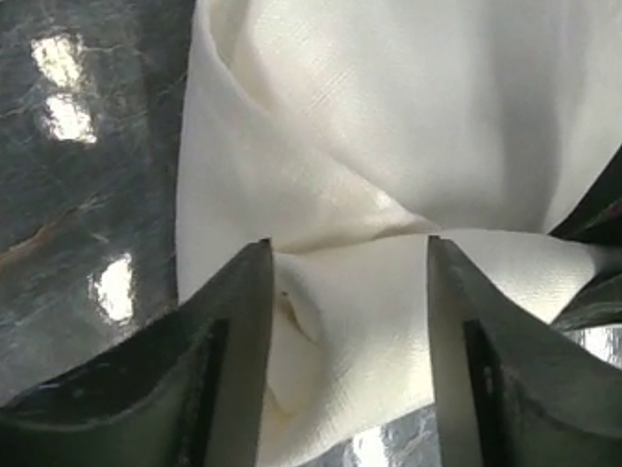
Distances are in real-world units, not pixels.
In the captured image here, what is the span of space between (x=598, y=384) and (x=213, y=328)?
0.049 m

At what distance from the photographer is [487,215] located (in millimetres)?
239

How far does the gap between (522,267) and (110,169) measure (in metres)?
0.110

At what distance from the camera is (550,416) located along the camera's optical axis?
0.063m

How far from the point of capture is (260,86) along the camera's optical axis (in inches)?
6.87

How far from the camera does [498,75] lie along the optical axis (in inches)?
8.97

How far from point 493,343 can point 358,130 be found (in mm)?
113

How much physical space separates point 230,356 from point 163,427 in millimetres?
31

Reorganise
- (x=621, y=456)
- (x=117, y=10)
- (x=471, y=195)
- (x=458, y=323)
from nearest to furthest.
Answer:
(x=621, y=456)
(x=458, y=323)
(x=117, y=10)
(x=471, y=195)

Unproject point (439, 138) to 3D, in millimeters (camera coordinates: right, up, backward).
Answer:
(39, 29, -218)

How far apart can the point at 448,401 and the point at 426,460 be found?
146 millimetres

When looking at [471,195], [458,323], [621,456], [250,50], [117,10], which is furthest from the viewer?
[471,195]

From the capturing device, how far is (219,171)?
166 mm

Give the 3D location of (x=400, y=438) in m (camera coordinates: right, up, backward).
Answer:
(0.029, -0.065, -0.238)

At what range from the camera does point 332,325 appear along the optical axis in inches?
6.30

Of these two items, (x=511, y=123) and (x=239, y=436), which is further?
(x=511, y=123)

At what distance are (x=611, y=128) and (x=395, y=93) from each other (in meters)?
0.116

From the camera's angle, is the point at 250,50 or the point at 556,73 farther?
the point at 556,73

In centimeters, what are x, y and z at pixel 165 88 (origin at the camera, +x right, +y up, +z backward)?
(-3.2, 3.2, -16.1)

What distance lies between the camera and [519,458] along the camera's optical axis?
2.60 inches

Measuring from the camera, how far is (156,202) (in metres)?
0.166

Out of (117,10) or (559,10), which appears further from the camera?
(559,10)

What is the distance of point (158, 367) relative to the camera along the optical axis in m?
0.087
